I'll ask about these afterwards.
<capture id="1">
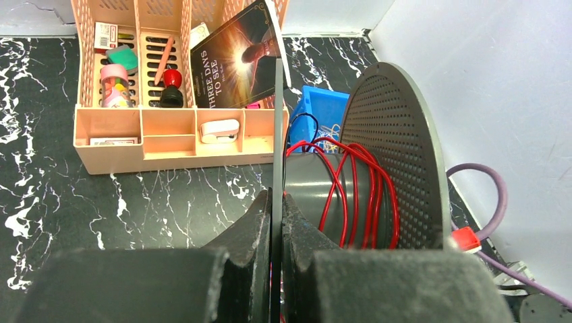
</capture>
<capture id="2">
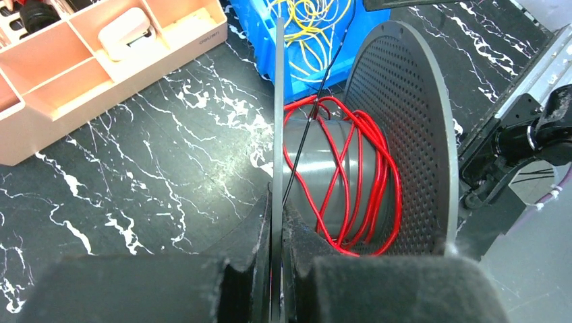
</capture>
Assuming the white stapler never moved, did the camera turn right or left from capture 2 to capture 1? left
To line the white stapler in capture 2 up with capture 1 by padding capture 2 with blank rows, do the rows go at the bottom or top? top
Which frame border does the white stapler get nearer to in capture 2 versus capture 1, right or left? left
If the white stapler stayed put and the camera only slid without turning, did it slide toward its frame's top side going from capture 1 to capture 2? no
